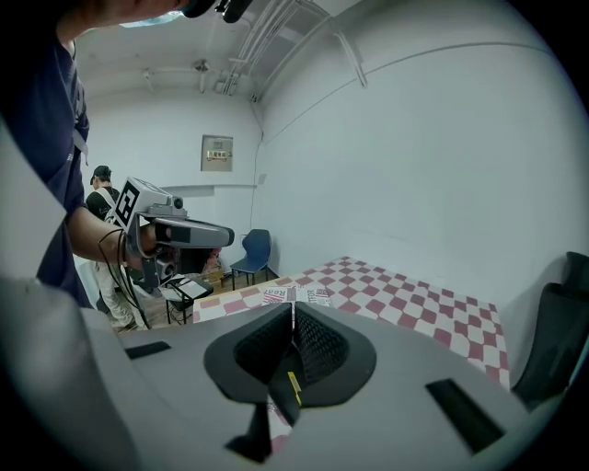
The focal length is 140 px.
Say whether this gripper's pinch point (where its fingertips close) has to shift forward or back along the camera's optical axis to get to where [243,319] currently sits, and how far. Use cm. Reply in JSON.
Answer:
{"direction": "back", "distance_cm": 3.2}

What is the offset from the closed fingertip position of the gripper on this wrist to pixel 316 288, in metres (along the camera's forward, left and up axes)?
(0.468, -0.111, -0.188)

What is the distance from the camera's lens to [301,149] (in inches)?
50.96

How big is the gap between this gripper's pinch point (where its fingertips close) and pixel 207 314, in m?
0.524

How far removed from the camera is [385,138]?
0.653 metres

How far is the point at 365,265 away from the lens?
858 mm

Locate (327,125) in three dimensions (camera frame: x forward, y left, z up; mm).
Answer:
(989, -298, 922)

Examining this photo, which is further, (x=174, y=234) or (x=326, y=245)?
(x=326, y=245)

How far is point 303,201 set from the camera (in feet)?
4.531

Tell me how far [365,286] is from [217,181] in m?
2.170

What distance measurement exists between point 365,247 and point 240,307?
83.9cm

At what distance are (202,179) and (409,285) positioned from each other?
245.5cm

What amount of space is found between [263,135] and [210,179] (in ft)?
3.630

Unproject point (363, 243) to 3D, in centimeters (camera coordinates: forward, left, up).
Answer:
(90.4, -49.5, -7.1)

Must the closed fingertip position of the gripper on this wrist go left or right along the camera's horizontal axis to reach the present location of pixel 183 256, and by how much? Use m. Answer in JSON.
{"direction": "left", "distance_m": 0.164}

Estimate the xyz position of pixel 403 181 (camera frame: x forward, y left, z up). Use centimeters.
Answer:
(62.6, -62.4, 29.0)

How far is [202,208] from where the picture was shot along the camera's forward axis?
6.071 feet

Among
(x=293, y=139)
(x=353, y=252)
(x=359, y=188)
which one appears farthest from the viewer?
(x=293, y=139)

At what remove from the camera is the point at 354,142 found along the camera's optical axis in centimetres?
82.9

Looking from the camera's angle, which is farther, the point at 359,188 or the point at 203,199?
the point at 203,199

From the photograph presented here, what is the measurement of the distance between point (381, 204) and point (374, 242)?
0.815ft

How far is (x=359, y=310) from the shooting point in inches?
18.29

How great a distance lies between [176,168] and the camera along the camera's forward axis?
147.8 cm

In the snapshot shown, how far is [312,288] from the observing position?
575 mm

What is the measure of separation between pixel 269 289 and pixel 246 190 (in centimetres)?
190.6

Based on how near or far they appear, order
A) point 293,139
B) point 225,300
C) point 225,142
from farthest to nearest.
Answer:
point 225,142
point 293,139
point 225,300

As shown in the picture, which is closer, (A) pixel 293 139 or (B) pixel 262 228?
(A) pixel 293 139
